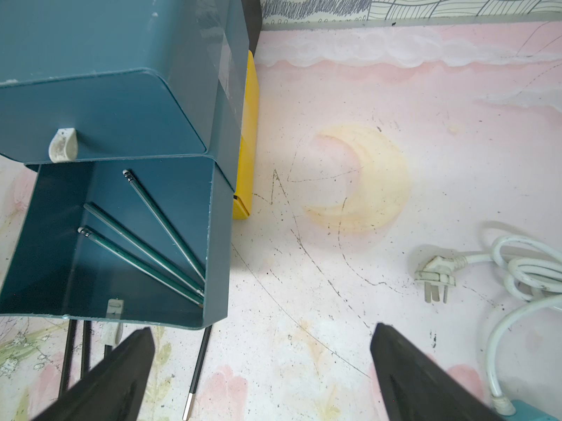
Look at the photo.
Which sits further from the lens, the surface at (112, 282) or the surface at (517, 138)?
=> the surface at (517, 138)
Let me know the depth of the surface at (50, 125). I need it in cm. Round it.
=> 14 centimetres
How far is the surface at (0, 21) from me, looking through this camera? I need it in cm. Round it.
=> 14 centimetres
